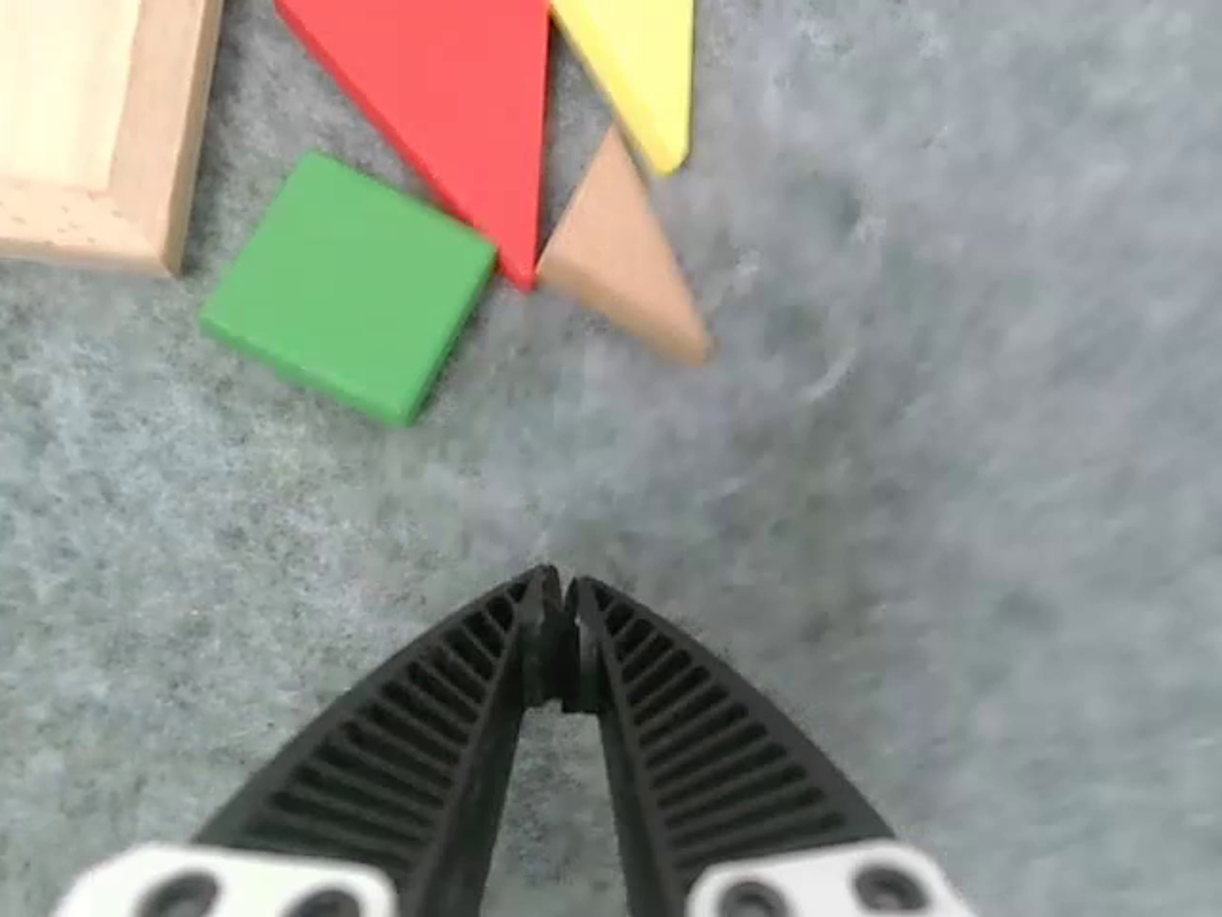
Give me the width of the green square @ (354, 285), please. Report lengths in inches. That'd be about 1.4 inches.
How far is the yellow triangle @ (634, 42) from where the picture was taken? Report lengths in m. I'd say 0.162 meters.
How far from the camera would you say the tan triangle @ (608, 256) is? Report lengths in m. It's roughly 0.158 meters from the lens.
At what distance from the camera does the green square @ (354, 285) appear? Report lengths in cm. 14.1 centimeters from the camera.
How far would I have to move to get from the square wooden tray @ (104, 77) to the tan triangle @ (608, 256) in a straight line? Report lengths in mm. Straight line: 91 millimeters.
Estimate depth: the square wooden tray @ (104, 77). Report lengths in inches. Roughly 5.8 inches from the viewpoint.
